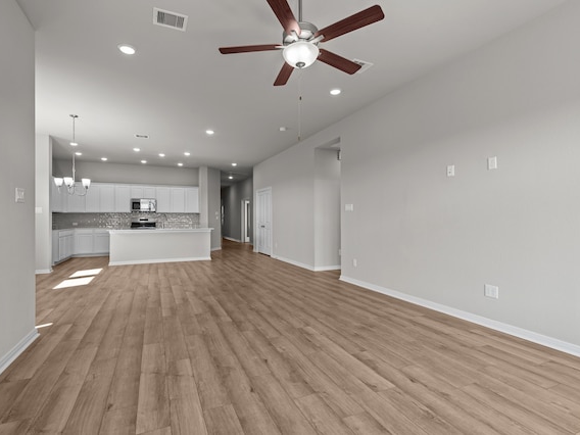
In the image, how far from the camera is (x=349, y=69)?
2580 millimetres

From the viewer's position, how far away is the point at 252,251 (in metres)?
10.1

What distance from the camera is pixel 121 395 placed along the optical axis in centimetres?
183

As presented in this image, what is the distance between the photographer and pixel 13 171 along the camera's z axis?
2319 mm

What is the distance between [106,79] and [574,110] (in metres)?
5.10

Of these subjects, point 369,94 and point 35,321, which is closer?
point 35,321

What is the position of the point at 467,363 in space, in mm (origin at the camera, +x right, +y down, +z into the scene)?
(1407, 1161, 2358)

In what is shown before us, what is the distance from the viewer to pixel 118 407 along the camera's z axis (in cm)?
171

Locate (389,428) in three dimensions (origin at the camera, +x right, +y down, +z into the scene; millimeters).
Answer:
(539, 1150, 1595)

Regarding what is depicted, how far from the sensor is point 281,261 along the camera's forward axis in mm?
7770

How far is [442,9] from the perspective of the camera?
8.65 feet

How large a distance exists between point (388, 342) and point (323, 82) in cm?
326

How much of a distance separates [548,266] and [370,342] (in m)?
1.78

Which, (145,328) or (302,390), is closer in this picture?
(302,390)

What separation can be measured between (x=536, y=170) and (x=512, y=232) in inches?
24.8

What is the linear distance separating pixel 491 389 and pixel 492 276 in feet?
4.95

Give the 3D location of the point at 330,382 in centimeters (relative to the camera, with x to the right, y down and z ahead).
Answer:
(28, 116, 204)

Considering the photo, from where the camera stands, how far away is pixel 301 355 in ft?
7.98

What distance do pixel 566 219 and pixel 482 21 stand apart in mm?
1979

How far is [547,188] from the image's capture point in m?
2.74

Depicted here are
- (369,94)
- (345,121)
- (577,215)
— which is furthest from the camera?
(345,121)

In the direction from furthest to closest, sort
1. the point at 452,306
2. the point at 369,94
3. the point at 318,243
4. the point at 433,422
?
the point at 318,243, the point at 369,94, the point at 452,306, the point at 433,422

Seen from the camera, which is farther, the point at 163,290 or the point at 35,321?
the point at 163,290
